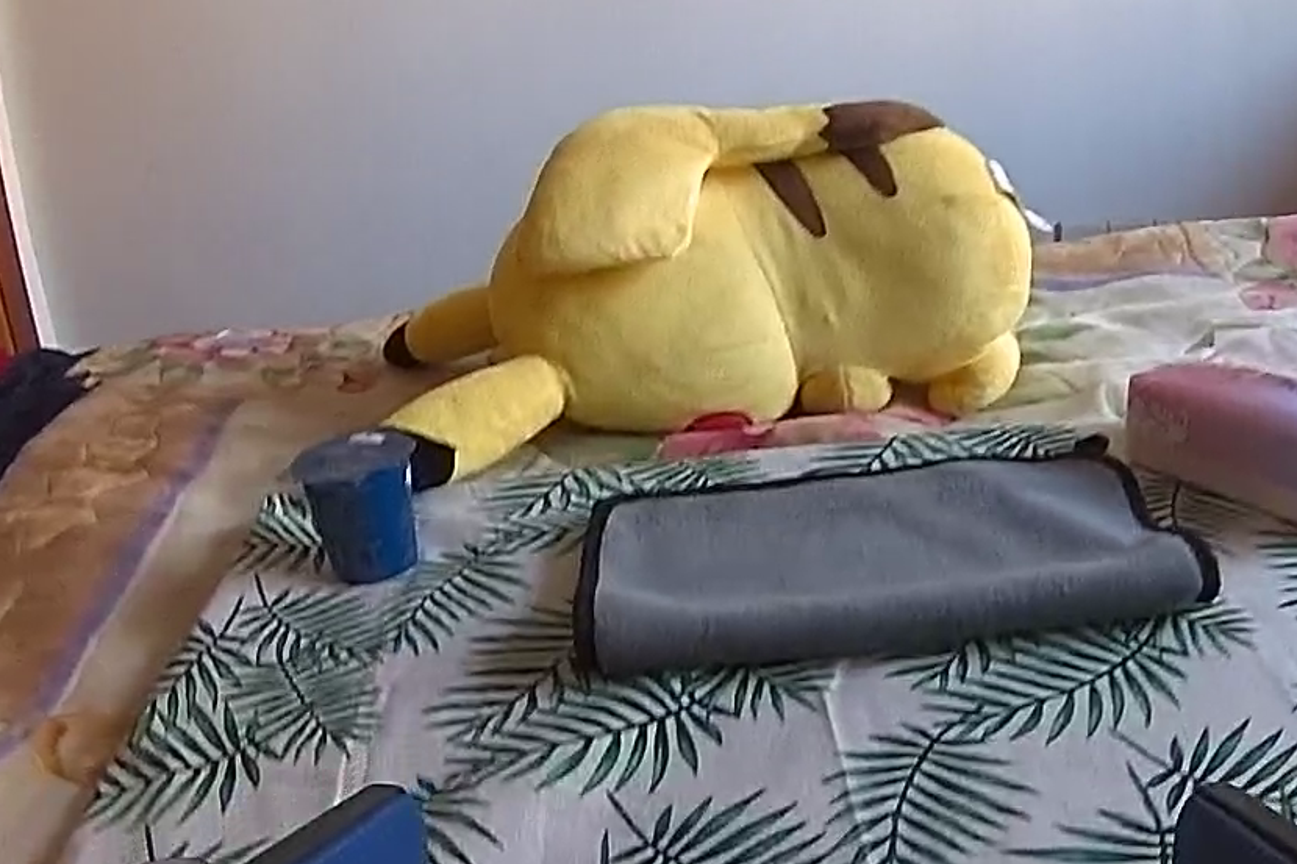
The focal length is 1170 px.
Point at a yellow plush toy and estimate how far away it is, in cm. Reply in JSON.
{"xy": [688, 264], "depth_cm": 74.8}
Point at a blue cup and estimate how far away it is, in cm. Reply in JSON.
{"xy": [358, 483], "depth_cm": 55.7}
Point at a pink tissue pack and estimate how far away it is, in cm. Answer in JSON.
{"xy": [1286, 449], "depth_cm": 58.1}
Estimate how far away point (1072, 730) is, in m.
0.448
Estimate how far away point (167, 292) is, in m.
1.720
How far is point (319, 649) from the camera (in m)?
0.528
